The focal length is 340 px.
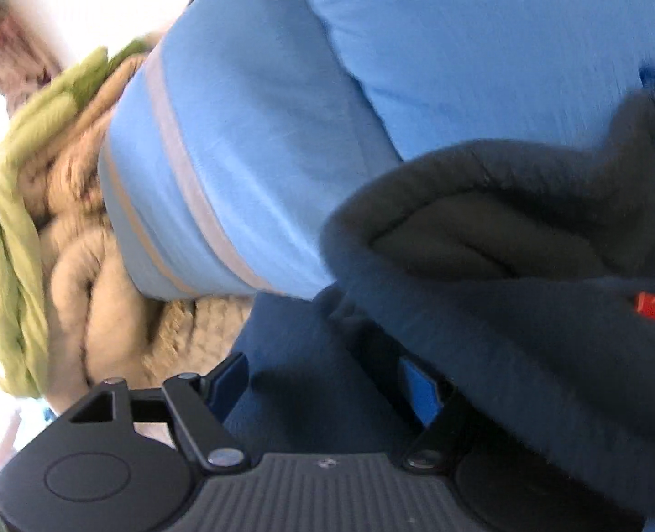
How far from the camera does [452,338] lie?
0.070 meters

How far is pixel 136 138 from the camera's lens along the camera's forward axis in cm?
35.0

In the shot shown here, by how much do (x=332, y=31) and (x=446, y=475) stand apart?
22.5 cm

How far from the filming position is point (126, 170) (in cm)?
40.8

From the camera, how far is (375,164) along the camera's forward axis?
20.5 cm

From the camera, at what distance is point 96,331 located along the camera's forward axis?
0.536 meters

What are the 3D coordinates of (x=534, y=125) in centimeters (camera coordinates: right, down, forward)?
(8.6, -5.9, 11.3)

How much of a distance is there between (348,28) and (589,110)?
13.4 centimetres

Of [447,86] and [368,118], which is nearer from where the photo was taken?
[447,86]

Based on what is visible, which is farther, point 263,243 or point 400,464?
point 263,243

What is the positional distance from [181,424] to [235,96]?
0.236 meters

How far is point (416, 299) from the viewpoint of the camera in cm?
7.7

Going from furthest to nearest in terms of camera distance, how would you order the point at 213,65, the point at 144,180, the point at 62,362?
the point at 62,362 → the point at 144,180 → the point at 213,65

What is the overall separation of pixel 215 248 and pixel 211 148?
0.399 ft

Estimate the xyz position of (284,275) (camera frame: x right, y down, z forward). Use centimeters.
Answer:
(-4.0, 0.9, 31.3)

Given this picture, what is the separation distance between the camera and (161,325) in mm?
610

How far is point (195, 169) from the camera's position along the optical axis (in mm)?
300

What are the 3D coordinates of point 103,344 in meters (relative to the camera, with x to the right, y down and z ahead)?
(-0.433, 0.148, 0.537)

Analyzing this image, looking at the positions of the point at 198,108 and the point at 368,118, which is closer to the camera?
the point at 368,118

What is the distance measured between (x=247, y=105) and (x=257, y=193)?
0.072 m

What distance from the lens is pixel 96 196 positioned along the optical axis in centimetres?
57.3

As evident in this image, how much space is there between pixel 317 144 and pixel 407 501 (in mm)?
206

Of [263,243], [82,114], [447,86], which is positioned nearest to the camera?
[447,86]
